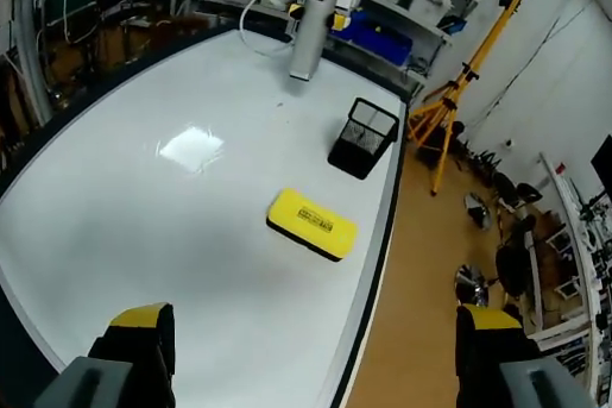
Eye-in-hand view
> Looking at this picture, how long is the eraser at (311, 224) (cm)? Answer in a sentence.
At full length, the eraser at (311, 224) measures close to 11.4 centimetres.
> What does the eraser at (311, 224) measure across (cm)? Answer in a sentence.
The span of the eraser at (311, 224) from edge to edge is 5.2 centimetres.
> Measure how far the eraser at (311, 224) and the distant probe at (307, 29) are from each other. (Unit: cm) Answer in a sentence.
The segment joining the eraser at (311, 224) and the distant probe at (307, 29) has a length of 30.8 centimetres.
